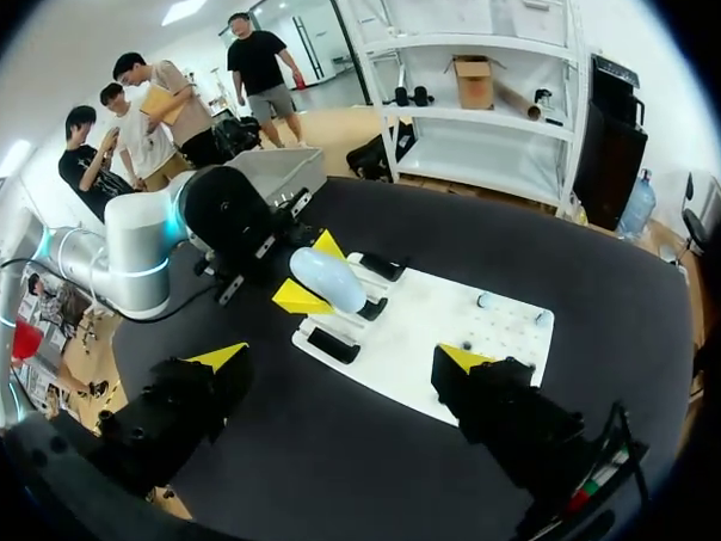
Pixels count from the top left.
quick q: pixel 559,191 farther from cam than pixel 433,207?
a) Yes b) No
a)
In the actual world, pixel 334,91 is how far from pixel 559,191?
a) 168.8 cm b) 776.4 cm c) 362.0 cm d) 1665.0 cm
c)
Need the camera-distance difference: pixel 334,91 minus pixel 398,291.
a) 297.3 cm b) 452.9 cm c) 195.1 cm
a)
